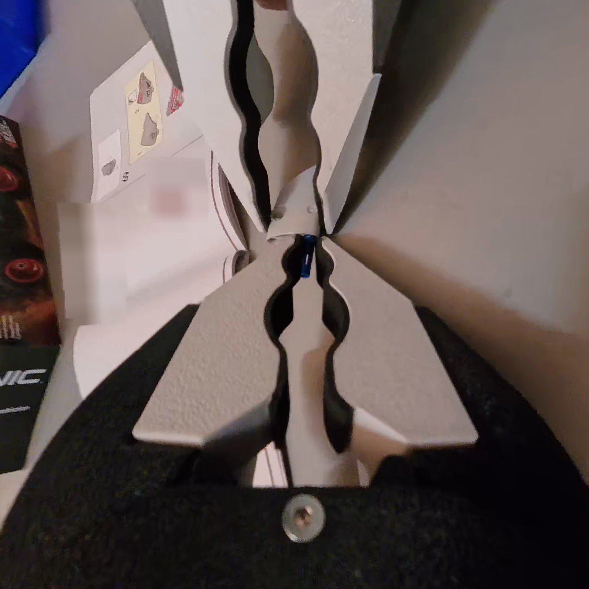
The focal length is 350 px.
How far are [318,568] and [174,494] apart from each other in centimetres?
2.3

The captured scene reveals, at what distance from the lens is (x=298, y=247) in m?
0.128

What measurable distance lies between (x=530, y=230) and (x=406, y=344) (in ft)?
0.244

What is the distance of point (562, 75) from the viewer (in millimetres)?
119

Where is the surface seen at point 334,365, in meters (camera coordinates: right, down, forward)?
(0.009, 0.016, 0.079)

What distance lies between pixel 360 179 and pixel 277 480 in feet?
0.448

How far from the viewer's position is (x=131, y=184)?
9.20 inches

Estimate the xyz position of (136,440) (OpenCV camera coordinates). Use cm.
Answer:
(-2.9, 2.6, 6.7)

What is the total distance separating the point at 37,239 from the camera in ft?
0.963

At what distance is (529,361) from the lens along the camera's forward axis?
11.6 centimetres

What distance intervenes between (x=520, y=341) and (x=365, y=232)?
0.233ft

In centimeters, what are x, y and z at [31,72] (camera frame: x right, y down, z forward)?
(-26.9, -22.9, 35.9)

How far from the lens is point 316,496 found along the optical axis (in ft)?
0.178

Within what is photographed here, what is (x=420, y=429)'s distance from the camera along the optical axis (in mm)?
67

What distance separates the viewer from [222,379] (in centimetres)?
7.7

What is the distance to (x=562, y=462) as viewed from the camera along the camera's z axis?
0.199ft
